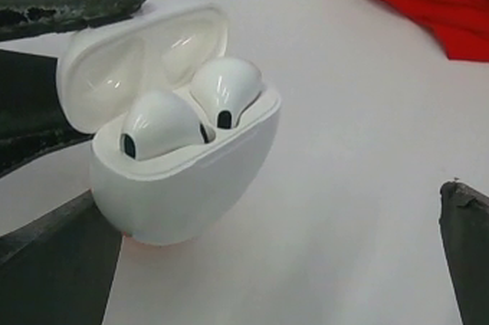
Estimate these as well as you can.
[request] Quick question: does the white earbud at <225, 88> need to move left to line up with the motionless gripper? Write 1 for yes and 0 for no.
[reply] 0
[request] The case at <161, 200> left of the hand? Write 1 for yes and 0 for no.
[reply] 1
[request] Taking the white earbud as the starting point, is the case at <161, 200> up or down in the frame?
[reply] down
